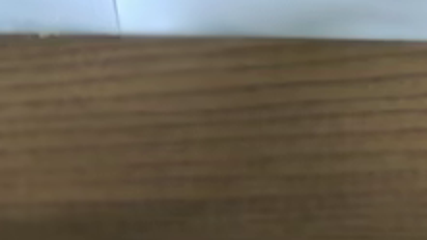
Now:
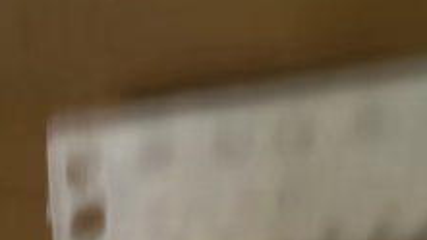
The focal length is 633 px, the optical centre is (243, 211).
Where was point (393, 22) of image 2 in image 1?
[200, 71]
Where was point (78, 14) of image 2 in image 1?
out of view
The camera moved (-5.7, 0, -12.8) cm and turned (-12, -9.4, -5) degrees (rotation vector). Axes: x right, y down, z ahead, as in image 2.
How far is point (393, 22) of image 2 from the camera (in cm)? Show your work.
In image 1: (200, 71)
Lens distortion: small
Without the rotation = (200, 71) rotated by (12, 9.4, 5) degrees = (325, -77)
Disparity in y = -77 - 22 = -99 px
Pixels from centre = -77 - 211 = -288 px
Depth = (focal length × move down - pixels from centre × move ahead) / disparity = (633 × 0 - (-288) × (-12.8)) / (-99) = (0 - 3686.4) / (-99) = -3686.4 / (-99) = 37.2 cm
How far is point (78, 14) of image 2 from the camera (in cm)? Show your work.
In image 1: out of view, so can't triangulate
Depth ≈ 39.9 cm
